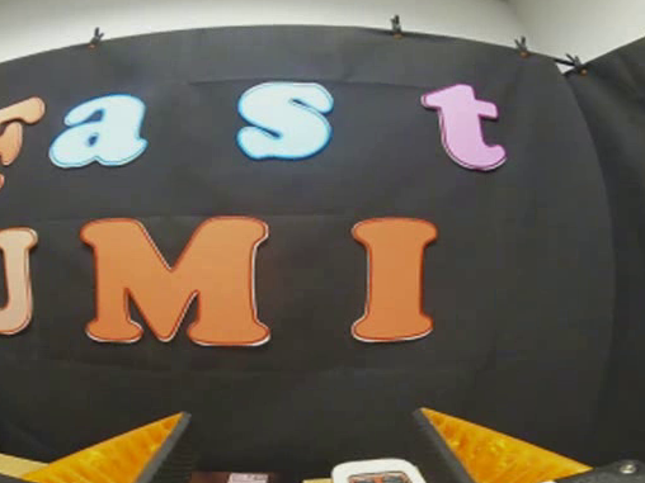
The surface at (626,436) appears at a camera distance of 69.0 cm.
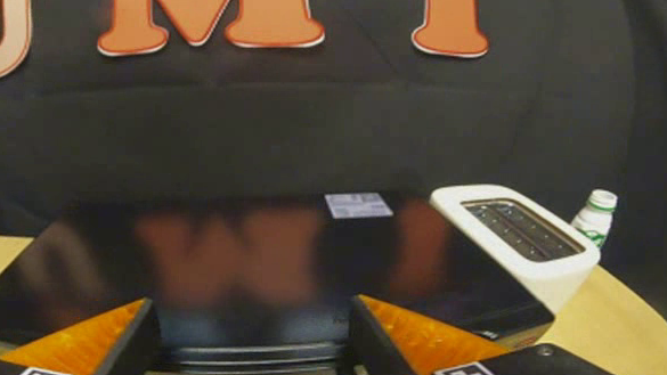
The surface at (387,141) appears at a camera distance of 66.0 cm.
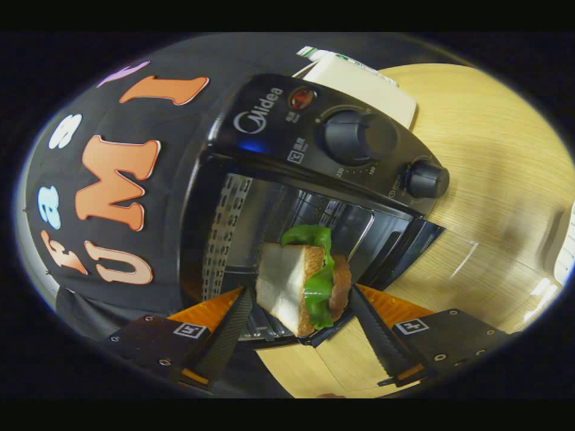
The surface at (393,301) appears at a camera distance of 10.0 cm.
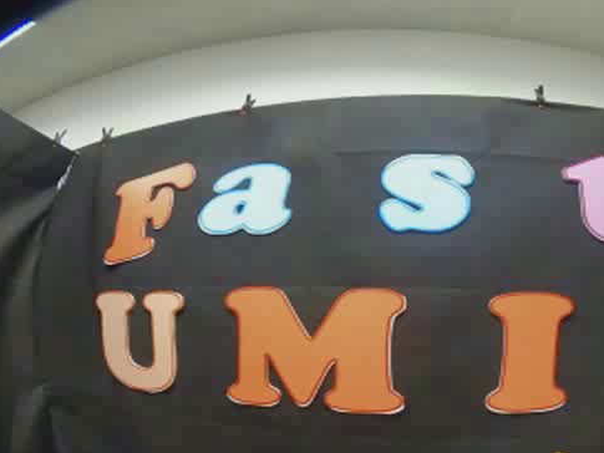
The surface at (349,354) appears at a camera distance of 69.4 cm.
